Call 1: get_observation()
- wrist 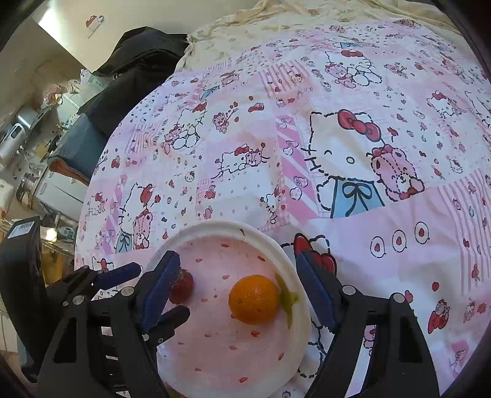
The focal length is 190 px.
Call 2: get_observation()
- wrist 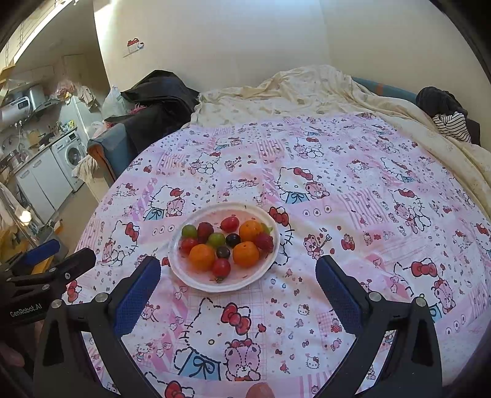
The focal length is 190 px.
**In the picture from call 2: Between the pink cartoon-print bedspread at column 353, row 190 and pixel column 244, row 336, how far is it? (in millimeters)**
353

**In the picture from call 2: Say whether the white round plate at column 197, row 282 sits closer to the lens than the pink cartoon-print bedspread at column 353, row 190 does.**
Yep

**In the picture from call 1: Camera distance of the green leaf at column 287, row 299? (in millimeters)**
137

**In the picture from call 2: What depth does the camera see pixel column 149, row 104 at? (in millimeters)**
1017

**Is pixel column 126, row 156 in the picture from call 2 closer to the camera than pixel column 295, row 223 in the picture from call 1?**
Nope

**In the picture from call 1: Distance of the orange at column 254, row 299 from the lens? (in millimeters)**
133

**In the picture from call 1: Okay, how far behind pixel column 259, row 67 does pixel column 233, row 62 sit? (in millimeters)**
126

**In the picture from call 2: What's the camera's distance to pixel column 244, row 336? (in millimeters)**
203

